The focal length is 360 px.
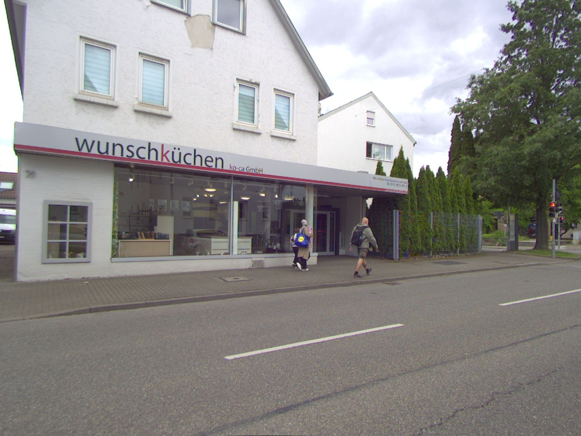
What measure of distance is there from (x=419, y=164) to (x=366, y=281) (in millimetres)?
9368

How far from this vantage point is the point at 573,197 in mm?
48971

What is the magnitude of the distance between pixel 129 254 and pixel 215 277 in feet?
8.13

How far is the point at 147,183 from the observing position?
48.2 ft

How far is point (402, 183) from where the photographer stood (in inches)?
612

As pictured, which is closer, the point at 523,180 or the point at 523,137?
the point at 523,137

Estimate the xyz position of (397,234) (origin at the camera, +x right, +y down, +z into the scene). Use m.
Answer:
(4.73, 0.73, 16.20)

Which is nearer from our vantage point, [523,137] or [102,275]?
[102,275]

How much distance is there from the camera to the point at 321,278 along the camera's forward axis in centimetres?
1008

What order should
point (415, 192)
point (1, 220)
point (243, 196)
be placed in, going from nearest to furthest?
1. point (415, 192)
2. point (243, 196)
3. point (1, 220)

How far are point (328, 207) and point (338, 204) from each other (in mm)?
1399

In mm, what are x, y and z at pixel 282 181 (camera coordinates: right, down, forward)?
(-291, -1250, 12622)

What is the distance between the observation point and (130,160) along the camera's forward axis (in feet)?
30.0

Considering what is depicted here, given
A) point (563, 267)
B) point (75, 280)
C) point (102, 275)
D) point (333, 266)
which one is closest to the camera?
point (75, 280)

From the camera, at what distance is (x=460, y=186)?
65.1ft

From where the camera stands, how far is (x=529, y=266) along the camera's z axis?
14.6 meters

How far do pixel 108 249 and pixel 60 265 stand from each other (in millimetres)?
1171

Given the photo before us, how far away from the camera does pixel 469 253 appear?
1938 cm

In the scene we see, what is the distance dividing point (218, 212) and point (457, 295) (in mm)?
13663

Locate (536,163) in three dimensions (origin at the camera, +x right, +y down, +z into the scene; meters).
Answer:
(14.78, -3.16, 22.50)

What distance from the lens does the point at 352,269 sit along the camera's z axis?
10922mm

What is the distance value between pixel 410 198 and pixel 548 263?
6.23 meters

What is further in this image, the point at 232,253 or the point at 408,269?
the point at 408,269
